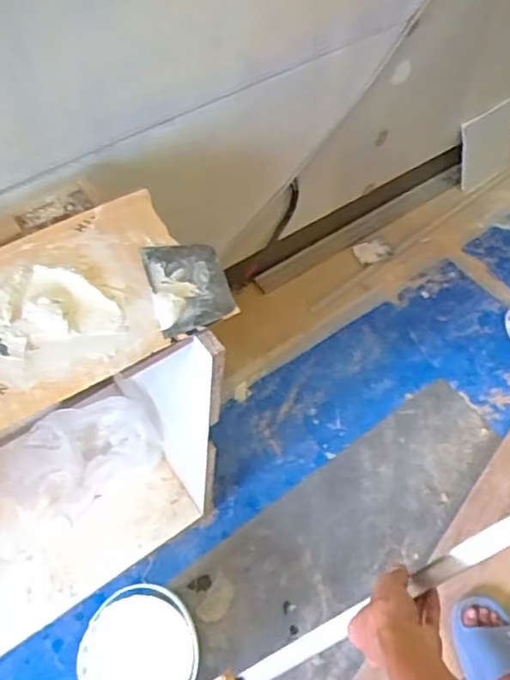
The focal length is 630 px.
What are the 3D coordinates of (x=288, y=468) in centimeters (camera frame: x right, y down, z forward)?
(7.0, 27.4, 134.0)

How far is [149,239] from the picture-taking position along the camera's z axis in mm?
819

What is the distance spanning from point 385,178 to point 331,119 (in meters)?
0.48

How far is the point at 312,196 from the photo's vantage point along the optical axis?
1541 mm

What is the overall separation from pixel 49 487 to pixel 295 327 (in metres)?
0.67

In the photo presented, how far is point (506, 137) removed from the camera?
1870mm

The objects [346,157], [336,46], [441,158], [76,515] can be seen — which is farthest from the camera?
[441,158]

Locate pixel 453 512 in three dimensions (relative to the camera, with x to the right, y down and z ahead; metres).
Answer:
(0.419, 0.363, 1.332)

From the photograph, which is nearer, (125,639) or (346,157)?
(125,639)

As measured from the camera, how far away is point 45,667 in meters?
1.12

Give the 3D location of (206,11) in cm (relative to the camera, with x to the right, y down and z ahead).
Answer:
(-6.7, -45.5, 86.0)

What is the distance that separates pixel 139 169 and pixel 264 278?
0.61 m

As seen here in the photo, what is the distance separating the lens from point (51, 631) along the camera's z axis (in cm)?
113.9

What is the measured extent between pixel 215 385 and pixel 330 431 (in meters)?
0.63

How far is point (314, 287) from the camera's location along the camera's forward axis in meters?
1.61

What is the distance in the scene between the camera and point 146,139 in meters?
0.98

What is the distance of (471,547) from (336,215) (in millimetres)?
1193

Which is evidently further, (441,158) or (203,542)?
(441,158)

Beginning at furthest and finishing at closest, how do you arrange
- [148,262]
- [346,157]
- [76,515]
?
1. [346,157]
2. [76,515]
3. [148,262]

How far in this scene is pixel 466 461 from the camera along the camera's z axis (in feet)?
4.53

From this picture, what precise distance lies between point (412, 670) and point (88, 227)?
63.3 centimetres

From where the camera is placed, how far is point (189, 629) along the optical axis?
1010 mm

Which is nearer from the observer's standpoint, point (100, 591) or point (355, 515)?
point (100, 591)
